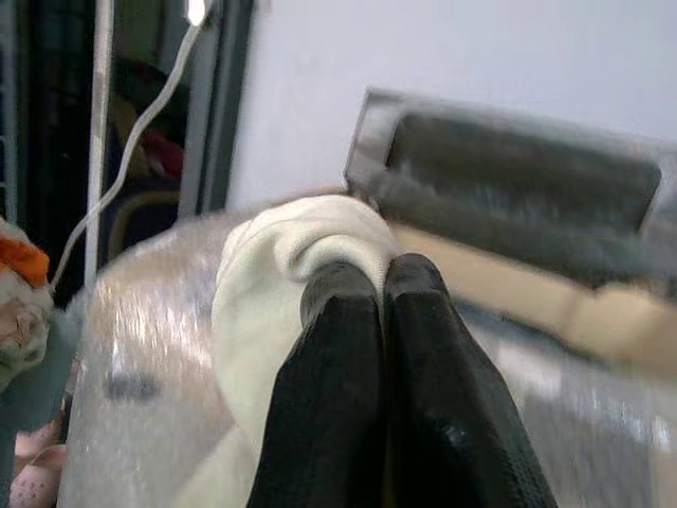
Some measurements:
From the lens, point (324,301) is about 7.4 centimeters away.
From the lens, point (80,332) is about 36.2 centimeters away.
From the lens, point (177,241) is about 35.7 centimeters away.
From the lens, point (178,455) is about 29.4 centimeters away.
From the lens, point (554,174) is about 51.6 centimeters away.
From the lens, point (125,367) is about 32.7 centimeters away.
